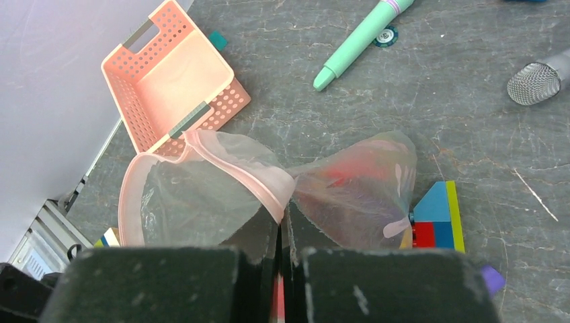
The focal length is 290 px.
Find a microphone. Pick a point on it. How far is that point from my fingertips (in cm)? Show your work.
Where the fingertips would meet: at (280, 195), depth ~ 15.0 cm
Microphone: at (535, 84), depth ~ 33.1 cm
Forward = object depth - fingertip depth = 33.1 - 15.0 = 18.1 cm
Right of the fingertips ~ 29.1 cm
Down from the fingertips ~ -10.6 cm
Distance = sqrt(forward**2 + right**2 + down**2) = sqrt(18.1**2 + 29.1**2 + (-10.6)**2) = 35.9 cm
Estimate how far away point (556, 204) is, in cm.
32.2
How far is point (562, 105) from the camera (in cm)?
34.9
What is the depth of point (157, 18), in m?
0.591
